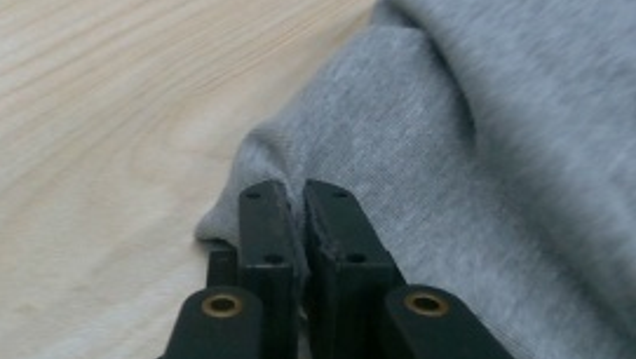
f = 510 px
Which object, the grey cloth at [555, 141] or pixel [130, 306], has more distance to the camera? The grey cloth at [555, 141] is further.
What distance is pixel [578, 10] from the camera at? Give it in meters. 0.185 m or so.
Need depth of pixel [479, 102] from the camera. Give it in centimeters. About 15.7 cm.
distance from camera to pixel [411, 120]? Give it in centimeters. 14.6 cm from the camera.
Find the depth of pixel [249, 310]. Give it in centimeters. It's 7.0 cm away.
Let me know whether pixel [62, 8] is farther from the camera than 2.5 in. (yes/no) Yes.
